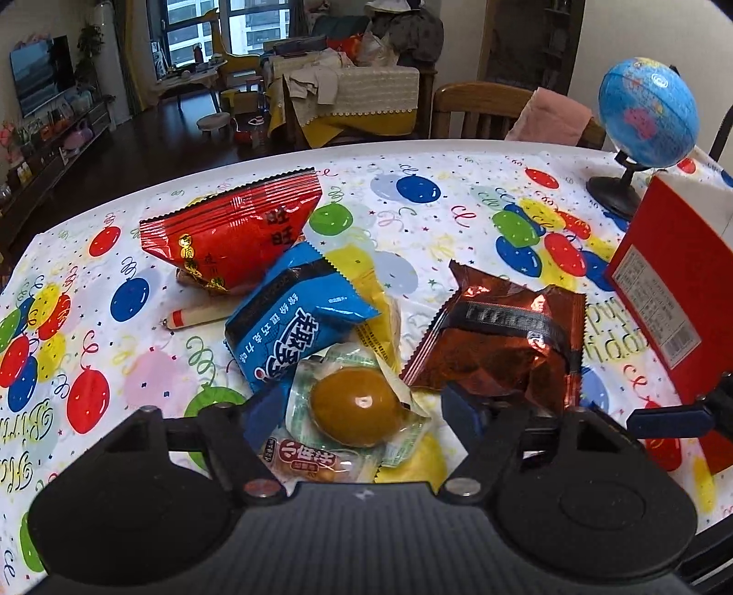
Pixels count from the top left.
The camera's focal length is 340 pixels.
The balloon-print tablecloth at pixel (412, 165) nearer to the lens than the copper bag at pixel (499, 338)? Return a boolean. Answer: False
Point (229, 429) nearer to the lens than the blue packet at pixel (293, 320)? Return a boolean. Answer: True
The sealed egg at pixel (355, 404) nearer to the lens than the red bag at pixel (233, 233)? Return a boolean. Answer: True
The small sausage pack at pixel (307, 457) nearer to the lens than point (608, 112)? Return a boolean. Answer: True
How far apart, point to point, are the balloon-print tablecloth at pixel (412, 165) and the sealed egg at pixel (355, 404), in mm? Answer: About 293 millimetres apart.
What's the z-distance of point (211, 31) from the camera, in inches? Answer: It's 110.2 inches away.
